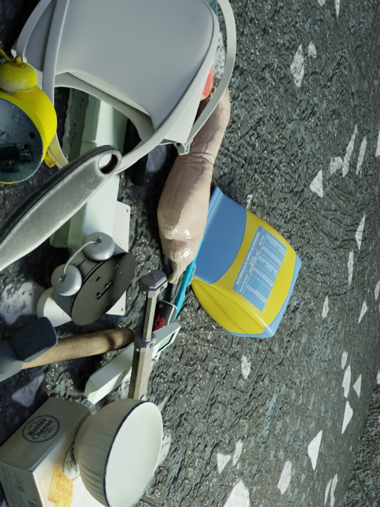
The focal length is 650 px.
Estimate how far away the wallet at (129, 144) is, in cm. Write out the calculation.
Edge pixels: (129, 120), (134, 185)
True size across the view ≈ 7.5 cm
Apparent size = √((134 − 129)² + (185 − 120)²) = 65 px
Depth = focal length × true size ÷ apparent size = 650 × 7.5 ÷ 65 = 75.0 cm
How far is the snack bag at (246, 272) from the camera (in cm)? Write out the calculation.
Edge pixels: (260, 217), (229, 332)
True size across the view ≈ 18.9 cm
Apparent size = √((260 − 229)² + (332 − 217)²) = 119 px
Depth = focal length × true size ÷ apparent size = 650 × 18.9 ÷ 119 = 103.2 cm
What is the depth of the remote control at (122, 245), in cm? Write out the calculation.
Edge pixels: (122, 203), (116, 315)
True size across the view ≈ 13.4 cm
Apparent size = √((122 − 116)² + (315 − 203)²) = 112 px
Depth = focal length × true size ÷ apparent size = 650 × 13.4 ÷ 112 = 77.8 cm
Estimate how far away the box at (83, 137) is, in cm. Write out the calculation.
Edge pixels: (94, 96), (74, 250)
True size across the view ≈ 16.9 cm
Apparent size = √((94 − 74)² + (250 − 96)²) = 155 px
Depth = focal length × true size ÷ apparent size = 650 × 16.9 ÷ 155 = 70.9 cm
